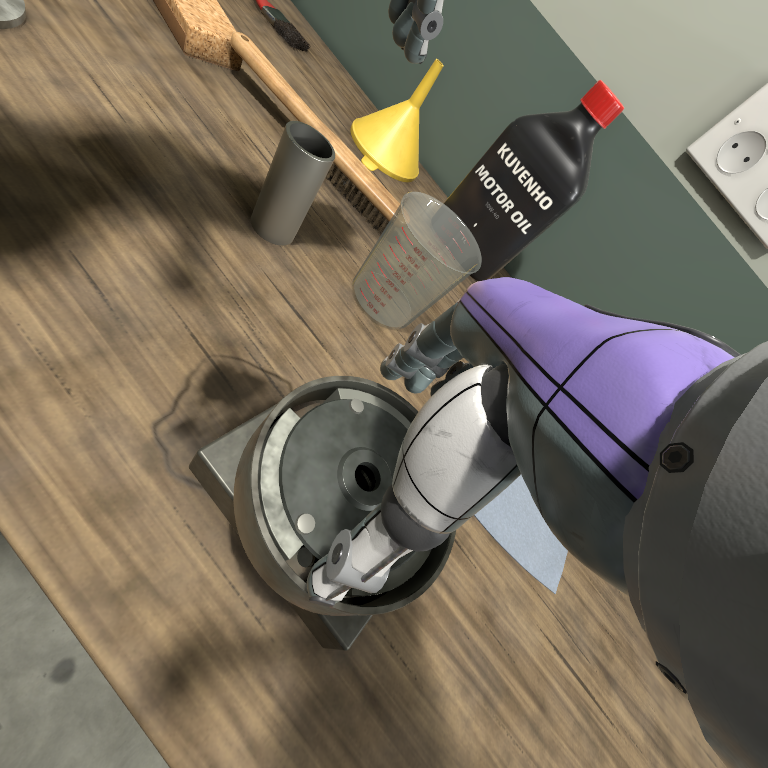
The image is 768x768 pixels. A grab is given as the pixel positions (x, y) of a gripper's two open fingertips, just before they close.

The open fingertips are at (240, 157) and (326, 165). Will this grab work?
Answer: Yes

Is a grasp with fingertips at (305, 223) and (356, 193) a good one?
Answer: No

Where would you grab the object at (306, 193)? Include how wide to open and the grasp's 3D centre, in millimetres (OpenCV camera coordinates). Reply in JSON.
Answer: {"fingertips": [[259, 151], [331, 197]], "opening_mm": 63, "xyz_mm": [-71, -171, 308]}

